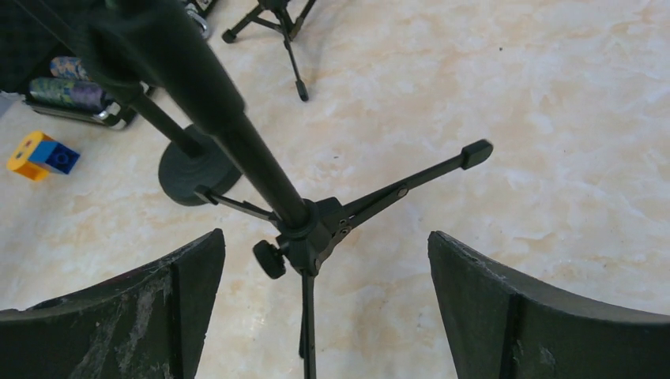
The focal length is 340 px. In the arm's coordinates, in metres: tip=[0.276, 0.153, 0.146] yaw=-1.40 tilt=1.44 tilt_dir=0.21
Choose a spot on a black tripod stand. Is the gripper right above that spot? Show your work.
Black tripod stand: at (316, 229)
Spot straight below the gripper: (381, 309)
Offset right in the image ≈ -0.009 m
Offset up in the image ≈ 0.013 m
Image right, in the arm's axes = (cos(yaw), sin(yaw)) = (cos(-1.40), sin(-1.40)) = (0.170, -0.985)
Image up, in the arm's axes = (-sin(yaw), cos(yaw)) = (0.985, 0.170)
Move = offset right × image right + offset up × image up = -0.009 × (0.170, -0.985) + 0.013 × (0.985, 0.170) = (0.011, 0.011) m
Target = tip + move = (0.276, 0.153) + (0.011, 0.011) = (0.287, 0.164) m
Length of the move = √(0.011² + 0.011²) = 0.016 m
Lined up (within 0.02 m)? 0.016 < 0.02, so yes
